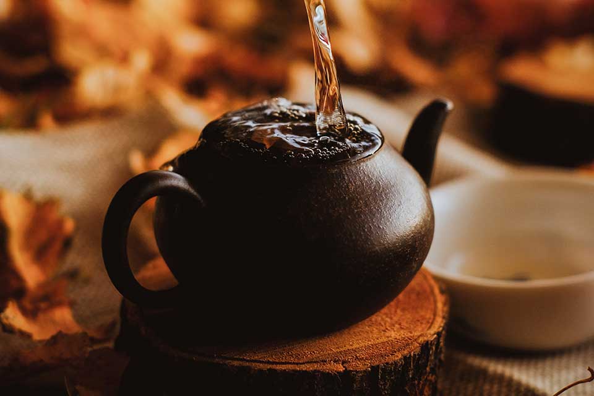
front-most of the teapot spout, the dark clay teapot at (283, 228): The dark clay teapot
depth to the teapot handle: 0.330 metres
grip width for the teapot handle: 0.033 metres
